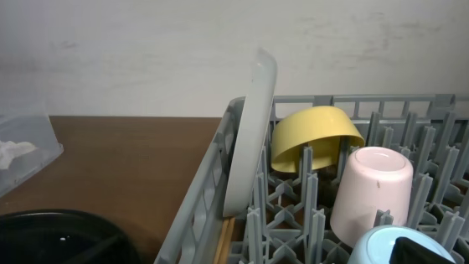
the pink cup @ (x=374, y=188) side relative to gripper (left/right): right
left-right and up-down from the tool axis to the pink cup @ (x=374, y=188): 10 centimetres right, 6 centimetres down
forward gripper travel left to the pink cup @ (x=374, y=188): 13 centimetres
